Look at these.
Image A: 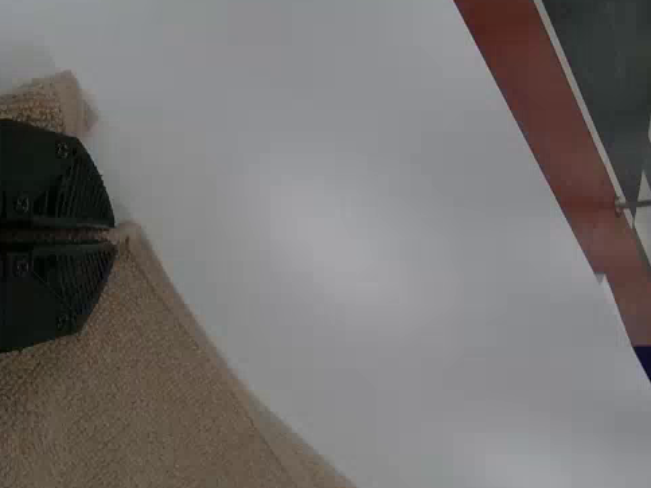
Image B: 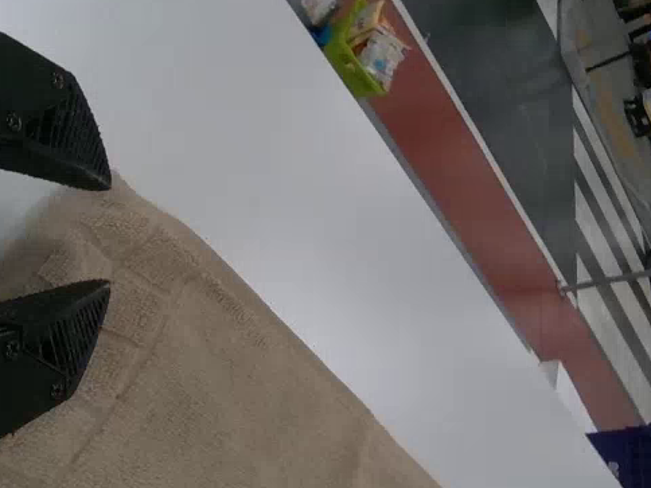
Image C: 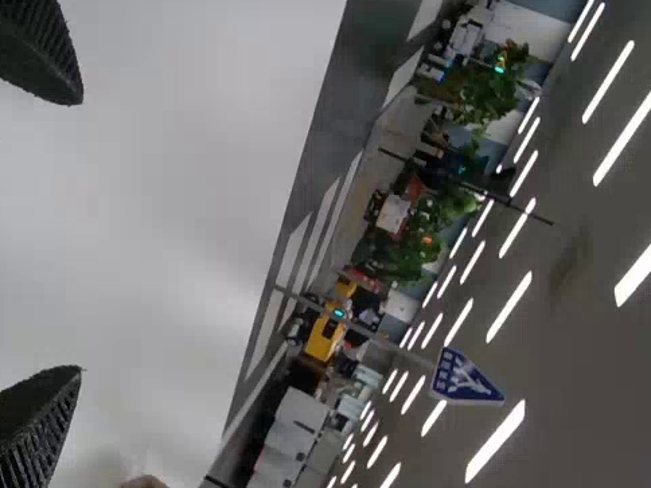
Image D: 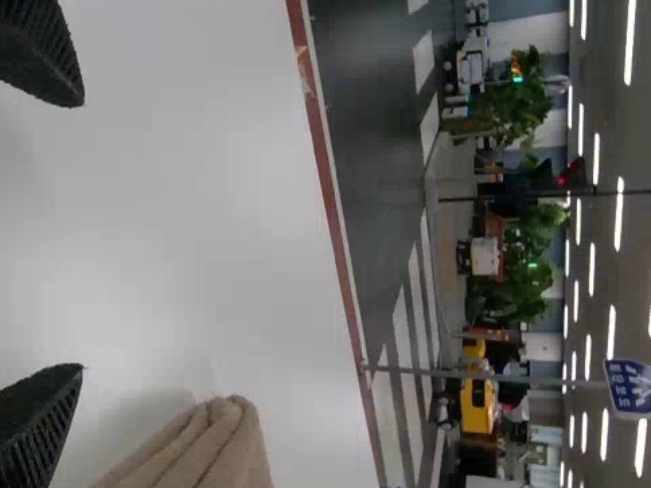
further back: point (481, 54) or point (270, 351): point (481, 54)
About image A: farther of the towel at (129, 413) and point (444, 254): point (444, 254)
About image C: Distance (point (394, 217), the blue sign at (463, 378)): 6.36 m
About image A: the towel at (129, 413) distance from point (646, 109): 4.85 m
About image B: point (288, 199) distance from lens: 0.33 m
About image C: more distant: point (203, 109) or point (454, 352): point (454, 352)
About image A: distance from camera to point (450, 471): 0.36 m
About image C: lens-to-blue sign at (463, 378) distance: 3.63 m
